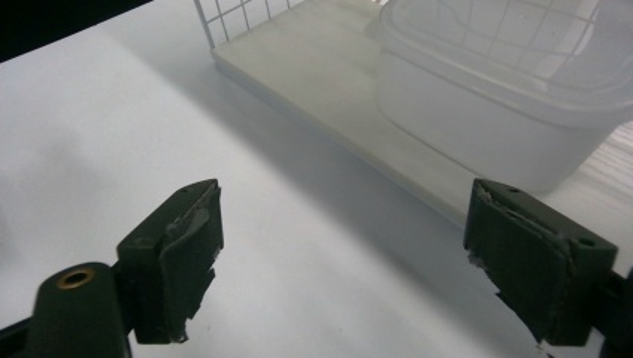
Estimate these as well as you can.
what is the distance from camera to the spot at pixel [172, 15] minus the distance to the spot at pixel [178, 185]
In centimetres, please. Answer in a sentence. The depth gap between the spot at pixel [178, 185] and the farther spot at pixel [172, 15] is 14.2 cm.
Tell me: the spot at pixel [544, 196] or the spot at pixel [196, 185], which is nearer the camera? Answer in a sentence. Comparing the spot at pixel [544, 196] with the spot at pixel [196, 185], the nearer to the camera is the spot at pixel [196, 185].
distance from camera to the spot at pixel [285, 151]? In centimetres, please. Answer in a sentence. Seen from the camera, the spot at pixel [285, 151] lies at a depth of 22.6 cm.
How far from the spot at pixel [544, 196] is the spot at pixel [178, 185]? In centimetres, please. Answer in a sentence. The direct distance between the spot at pixel [178, 185] and the spot at pixel [544, 196] works out to 21.8 cm.
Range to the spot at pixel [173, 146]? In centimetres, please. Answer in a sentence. Measured from the camera, the spot at pixel [173, 146] is 23.7 cm away.
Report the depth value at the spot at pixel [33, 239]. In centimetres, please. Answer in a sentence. The camera is separated from the spot at pixel [33, 239] by 19.8 cm.
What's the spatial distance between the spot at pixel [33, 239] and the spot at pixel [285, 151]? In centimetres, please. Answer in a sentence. Measured point to point, the spot at pixel [33, 239] and the spot at pixel [285, 151] are 16.5 cm apart.
